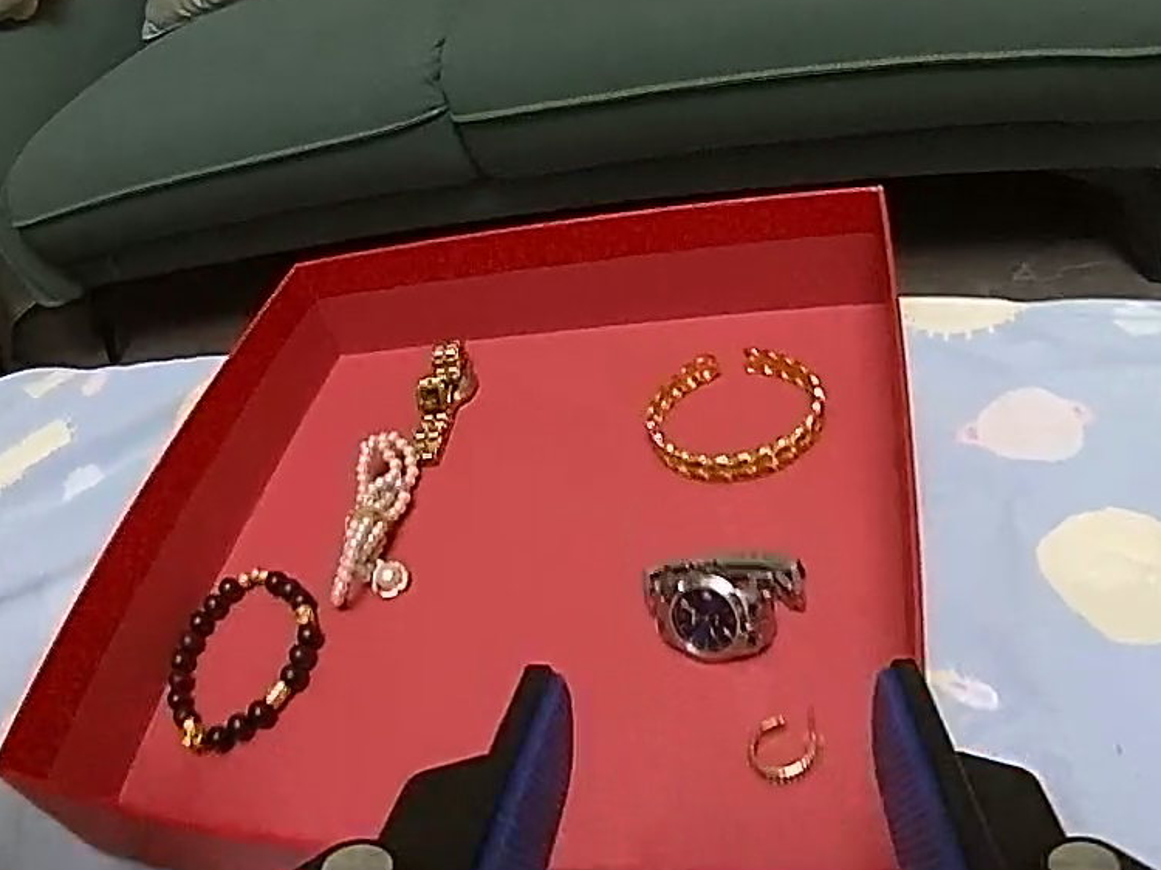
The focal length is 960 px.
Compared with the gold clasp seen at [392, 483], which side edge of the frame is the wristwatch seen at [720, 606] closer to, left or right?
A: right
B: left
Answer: A: right
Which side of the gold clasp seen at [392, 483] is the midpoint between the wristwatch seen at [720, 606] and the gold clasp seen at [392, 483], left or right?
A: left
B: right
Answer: B: right
